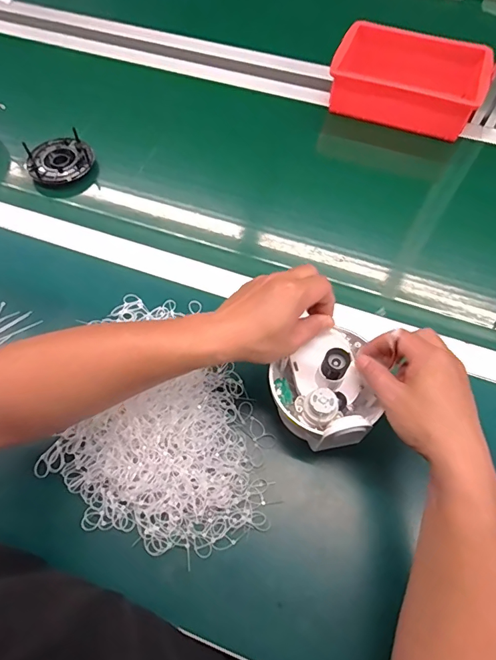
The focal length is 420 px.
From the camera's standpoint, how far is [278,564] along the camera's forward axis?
396 mm

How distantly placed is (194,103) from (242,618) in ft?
2.824

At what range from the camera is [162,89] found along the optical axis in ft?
2.734

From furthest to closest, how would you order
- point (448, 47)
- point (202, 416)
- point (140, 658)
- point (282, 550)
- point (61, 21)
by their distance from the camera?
point (61, 21) → point (448, 47) → point (202, 416) → point (282, 550) → point (140, 658)

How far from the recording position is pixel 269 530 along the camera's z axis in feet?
1.345

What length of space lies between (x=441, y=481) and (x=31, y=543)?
1.238 feet

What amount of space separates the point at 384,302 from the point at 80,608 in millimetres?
482

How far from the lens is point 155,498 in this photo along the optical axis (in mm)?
415

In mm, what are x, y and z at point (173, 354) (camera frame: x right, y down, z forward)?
(-64, 21, 359)

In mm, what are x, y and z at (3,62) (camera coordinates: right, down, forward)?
(-410, -447, 702)

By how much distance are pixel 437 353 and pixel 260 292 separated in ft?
0.525

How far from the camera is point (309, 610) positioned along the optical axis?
38.0cm

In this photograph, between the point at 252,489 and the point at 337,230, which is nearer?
the point at 252,489

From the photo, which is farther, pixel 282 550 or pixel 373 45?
pixel 373 45

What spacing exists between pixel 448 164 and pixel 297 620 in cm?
78.3

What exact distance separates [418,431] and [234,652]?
0.842 feet

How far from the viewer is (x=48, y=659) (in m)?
0.242

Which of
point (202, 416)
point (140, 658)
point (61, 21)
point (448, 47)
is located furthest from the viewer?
point (61, 21)

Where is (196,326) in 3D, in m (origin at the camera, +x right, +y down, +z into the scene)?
(-0.046, -0.003, 0.376)

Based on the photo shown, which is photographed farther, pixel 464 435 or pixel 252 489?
pixel 252 489

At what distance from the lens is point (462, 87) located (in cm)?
73.1

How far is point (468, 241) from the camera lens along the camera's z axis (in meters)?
0.892

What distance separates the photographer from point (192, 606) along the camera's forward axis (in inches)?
15.18
